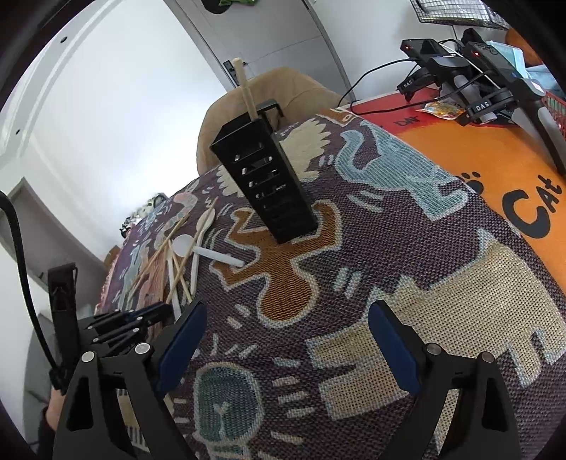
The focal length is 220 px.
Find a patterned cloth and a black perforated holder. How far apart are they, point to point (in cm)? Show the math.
Patterned cloth: at (287, 376), depth ≈ 13.6 cm
Black perforated holder: at (246, 146), depth ≈ 15.4 cm
Offset across the image ≈ 17.3 cm
Depth offset = 15.4 − 13.6 = 1.8 cm
Total distance = √(offset across the image² + depth offset²) = √(17.3² + 1.8²) = 17.4 cm
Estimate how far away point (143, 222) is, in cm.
56.0
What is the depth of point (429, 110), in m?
0.274
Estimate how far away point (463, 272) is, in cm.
11.8
